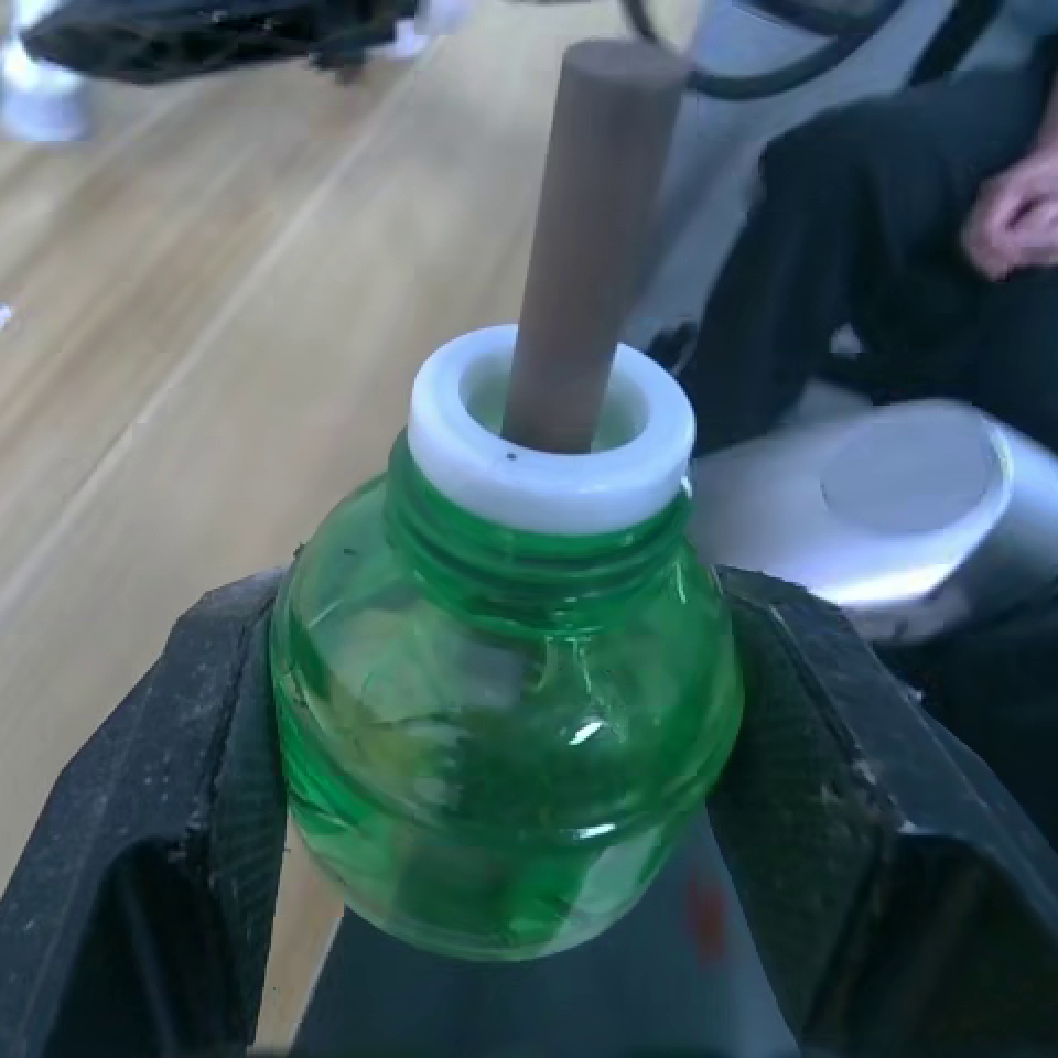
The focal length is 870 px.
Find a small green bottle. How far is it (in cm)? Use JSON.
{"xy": [510, 684], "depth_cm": 6.7}
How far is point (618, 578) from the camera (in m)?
0.065
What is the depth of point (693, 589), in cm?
7.4
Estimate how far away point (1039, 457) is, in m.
0.291
